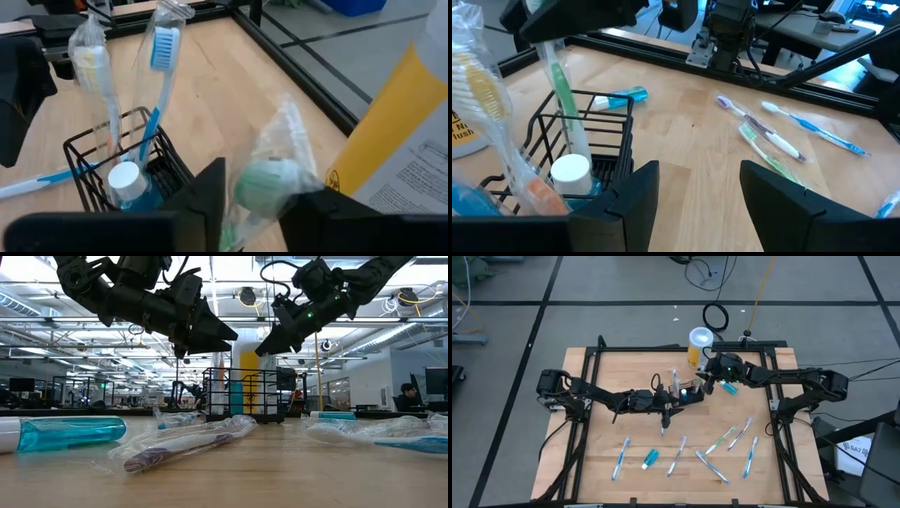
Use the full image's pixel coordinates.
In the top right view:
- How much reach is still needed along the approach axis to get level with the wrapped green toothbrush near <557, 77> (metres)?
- Projected onto the approach axis, the distance from the fingertips to the wrapped green toothbrush near <557, 77> comes to 0.075 m.
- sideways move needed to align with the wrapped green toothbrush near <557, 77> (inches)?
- Measured sideways from the fingers, the position of the wrapped green toothbrush near <557, 77> is 4.0 in left.
